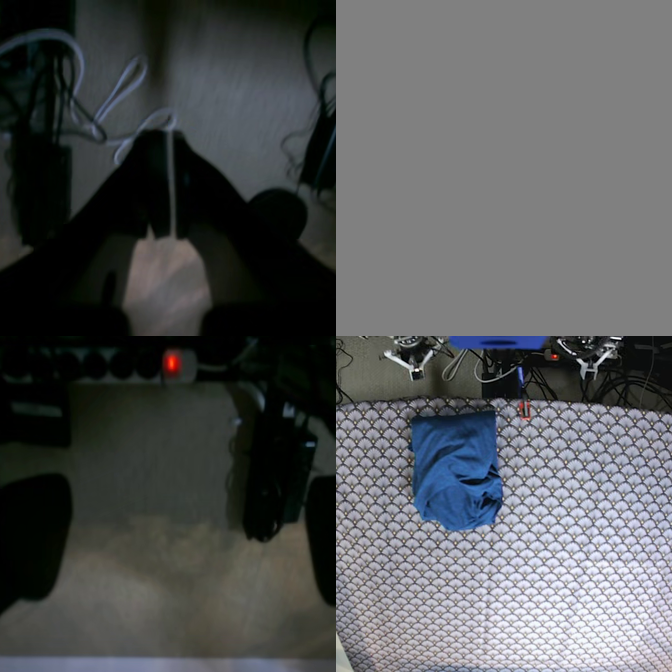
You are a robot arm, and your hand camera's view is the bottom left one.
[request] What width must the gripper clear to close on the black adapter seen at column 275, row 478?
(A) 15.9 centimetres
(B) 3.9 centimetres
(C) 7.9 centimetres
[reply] C
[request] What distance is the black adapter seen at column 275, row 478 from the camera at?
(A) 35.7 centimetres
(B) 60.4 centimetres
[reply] B
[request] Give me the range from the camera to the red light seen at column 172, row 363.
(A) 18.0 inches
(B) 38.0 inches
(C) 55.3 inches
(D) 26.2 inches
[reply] A
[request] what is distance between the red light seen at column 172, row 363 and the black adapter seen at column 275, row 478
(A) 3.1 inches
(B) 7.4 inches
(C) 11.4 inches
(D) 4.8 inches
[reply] C
